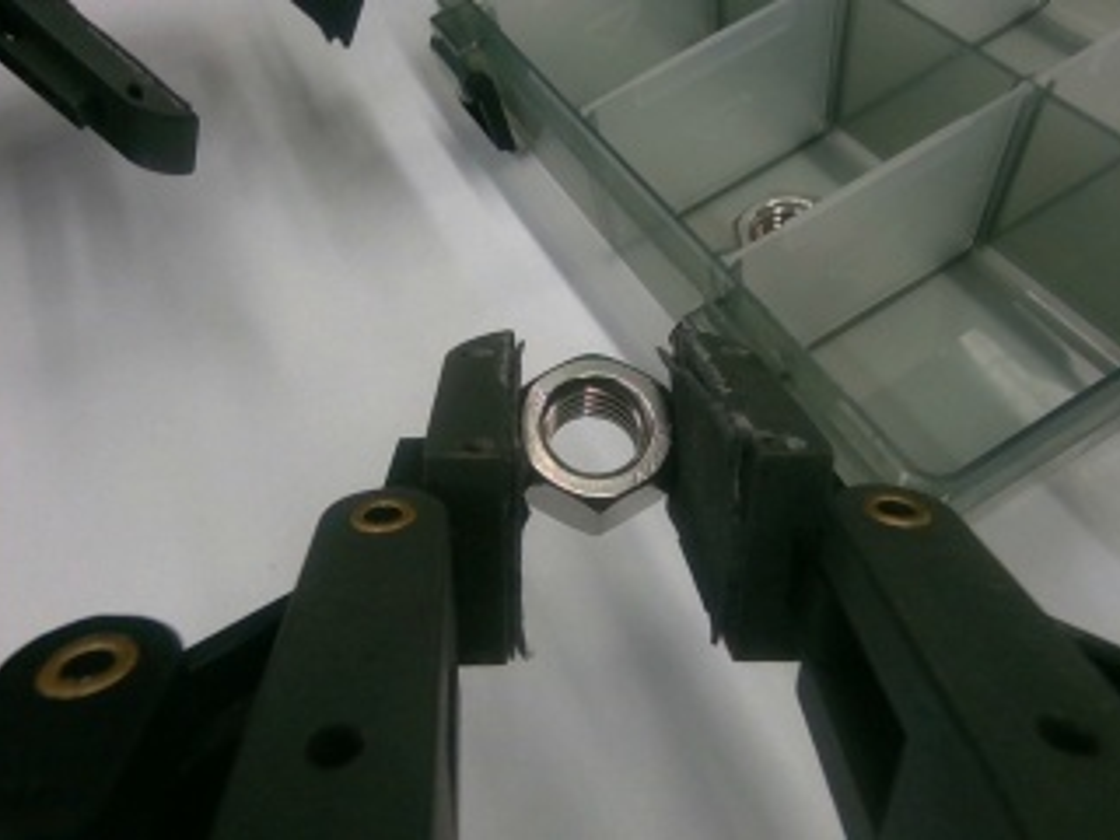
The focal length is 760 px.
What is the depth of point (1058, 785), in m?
0.045
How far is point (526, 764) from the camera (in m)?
0.133
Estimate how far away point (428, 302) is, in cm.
19.2
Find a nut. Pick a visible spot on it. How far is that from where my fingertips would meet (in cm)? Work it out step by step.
Where the fingertips would meet: at (601, 464), depth ~ 11.2 cm
Nut: at (589, 386), depth ~ 10.0 cm
Ahead = object depth - fingertip depth = 10.0 - 11.2 = -1.2 cm
Right of the fingertips ~ -0.2 cm
Down from the fingertips ~ -1.1 cm
Distance = sqrt(ahead**2 + right**2 + down**2) = sqrt((-1.2)**2 + (-0.2)**2 + (-1.1)**2) = 1.6 cm
